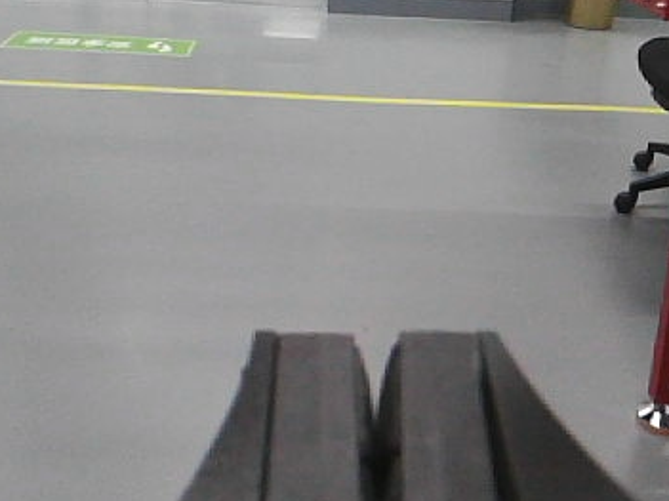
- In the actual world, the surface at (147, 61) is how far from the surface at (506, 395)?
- 369.7 cm
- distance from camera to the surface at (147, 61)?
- 364.2 cm
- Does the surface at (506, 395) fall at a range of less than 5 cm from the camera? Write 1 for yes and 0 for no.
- 0
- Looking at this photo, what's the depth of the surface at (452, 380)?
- 10.5 cm
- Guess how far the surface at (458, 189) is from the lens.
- 258.0 cm
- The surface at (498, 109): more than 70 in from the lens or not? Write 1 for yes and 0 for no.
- 1
